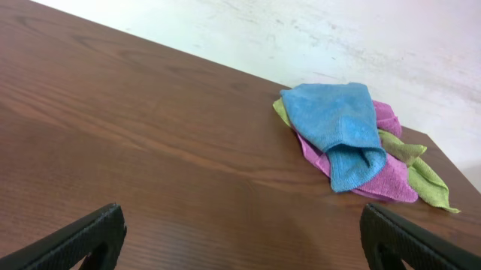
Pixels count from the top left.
the cloth at x=329, y=109 ahead of fingertips along the tool axis	34 cm.
the cloth at x=329, y=109 L/R of the fingertips	Right.
